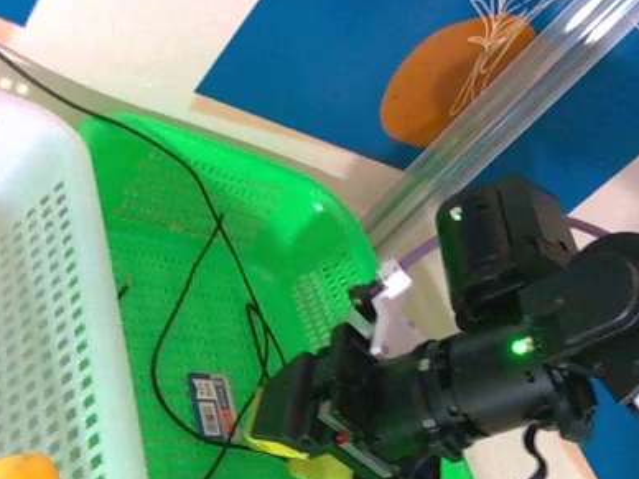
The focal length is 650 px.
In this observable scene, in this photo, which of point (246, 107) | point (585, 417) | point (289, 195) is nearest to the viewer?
point (585, 417)

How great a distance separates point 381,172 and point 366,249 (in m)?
0.117

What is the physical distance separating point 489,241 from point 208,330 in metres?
0.271

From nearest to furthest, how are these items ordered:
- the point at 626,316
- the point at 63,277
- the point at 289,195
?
the point at 626,316, the point at 63,277, the point at 289,195

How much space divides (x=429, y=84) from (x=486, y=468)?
35.9 centimetres

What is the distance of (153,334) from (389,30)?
30.0cm

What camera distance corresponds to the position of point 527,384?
0.291m

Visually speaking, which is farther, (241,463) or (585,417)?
(241,463)

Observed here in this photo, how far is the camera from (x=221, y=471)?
0.449 metres

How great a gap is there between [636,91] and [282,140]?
31.4 cm

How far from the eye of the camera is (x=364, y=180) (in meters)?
0.664

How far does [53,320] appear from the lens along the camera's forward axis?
363mm

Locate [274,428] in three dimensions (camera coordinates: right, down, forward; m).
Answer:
(-0.024, 0.104, 0.356)

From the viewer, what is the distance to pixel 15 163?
0.419 meters

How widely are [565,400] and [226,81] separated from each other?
13.79 inches

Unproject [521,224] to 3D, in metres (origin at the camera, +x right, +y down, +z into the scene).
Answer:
(0.104, -0.008, 0.326)

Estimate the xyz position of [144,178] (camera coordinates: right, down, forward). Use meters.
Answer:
(-0.134, -0.047, 0.513)

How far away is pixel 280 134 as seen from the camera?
0.574 m

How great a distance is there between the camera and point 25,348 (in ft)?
1.210

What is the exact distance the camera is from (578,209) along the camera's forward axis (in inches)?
22.24

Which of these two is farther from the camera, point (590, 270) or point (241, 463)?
point (241, 463)

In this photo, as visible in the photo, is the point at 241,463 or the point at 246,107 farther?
the point at 246,107

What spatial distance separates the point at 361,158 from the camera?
0.637 m
